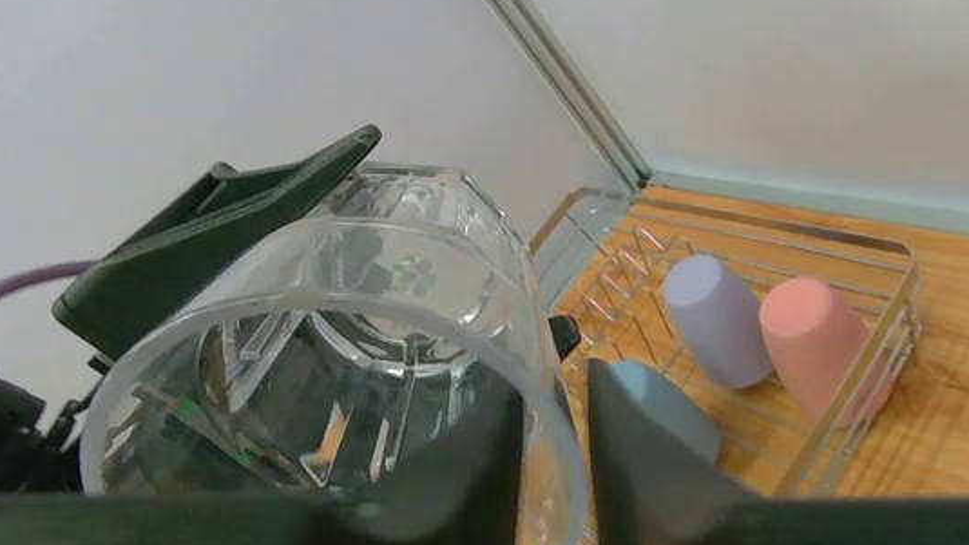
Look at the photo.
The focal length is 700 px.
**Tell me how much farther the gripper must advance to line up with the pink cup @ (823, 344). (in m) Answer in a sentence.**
The axial distance from the jaws to the pink cup @ (823, 344) is 0.196 meters.

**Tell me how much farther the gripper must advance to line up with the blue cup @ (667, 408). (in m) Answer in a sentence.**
The axial distance from the jaws to the blue cup @ (667, 408) is 0.198 meters.

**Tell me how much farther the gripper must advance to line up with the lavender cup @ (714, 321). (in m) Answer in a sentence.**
The axial distance from the jaws to the lavender cup @ (714, 321) is 0.254 meters.

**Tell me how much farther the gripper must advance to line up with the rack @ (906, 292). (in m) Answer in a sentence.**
The axial distance from the jaws to the rack @ (906, 292) is 0.225 meters.

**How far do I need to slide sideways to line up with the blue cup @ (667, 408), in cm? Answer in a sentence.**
To line the gripper up with the blue cup @ (667, 408), it needs to move 8.2 centimeters right.

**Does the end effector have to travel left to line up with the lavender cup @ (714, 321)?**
No.

